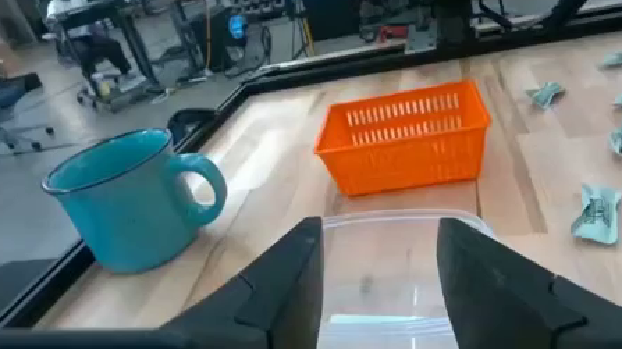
> How far the fingers are from the teal cup near [121, 191]?
Estimated at 12.3 inches.
